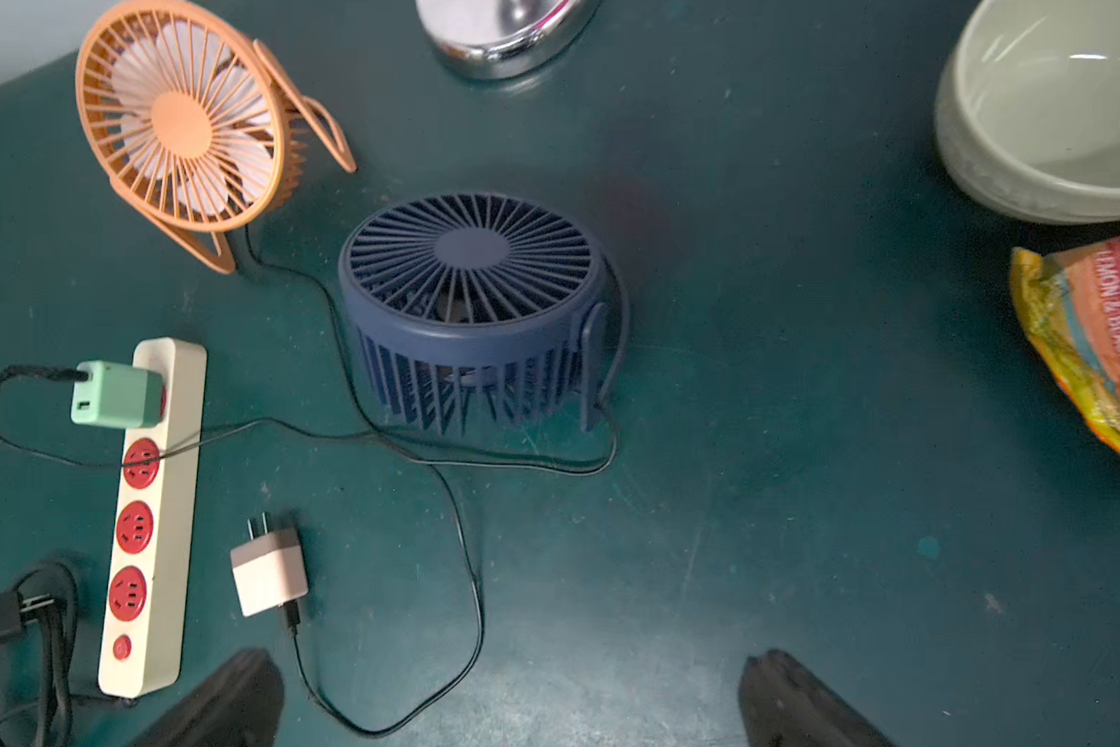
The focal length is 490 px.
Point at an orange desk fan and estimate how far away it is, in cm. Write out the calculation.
Location: (192, 107)
Edges: (121, 195), (271, 52)
Apparent size = √((271 − 121)² + (195 − 52)²) = 207 px
Actual size ≈ 13.9 cm
Depth = focal length × actual size ÷ apparent size = 490 × 13.9 ÷ 207 = 32.9 cm
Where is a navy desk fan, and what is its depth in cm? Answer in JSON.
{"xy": [472, 276], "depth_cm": 22.7}
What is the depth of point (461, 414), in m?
0.226
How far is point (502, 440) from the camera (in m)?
0.323
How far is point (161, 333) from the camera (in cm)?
44.0
